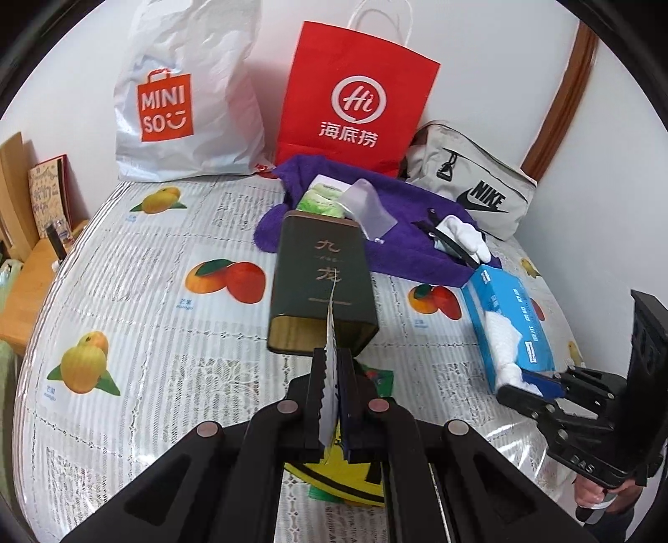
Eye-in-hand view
<question>Work out how far pixel (337, 157) is from the camera's viewpoint. Roughly is fine.</question>
<answer>About 40cm</answer>
<question>I'm trying to tell which is farther from the camera, pixel (509, 236) or the table at (124, 292).</question>
<answer>Pixel (509, 236)</answer>
<question>What's the distance between pixel (424, 376) and the table at (124, 292)? Roughly is fine.</question>
<answer>About 32cm</answer>
<question>Estimate how far pixel (337, 157) lies from pixel (170, 277) in the physical scene. Roughly is fine.</question>
<answer>About 33cm</answer>
<question>Give me the range from the camera to pixel (231, 187). Roughly is fine.</question>
<answer>About 34cm</answer>
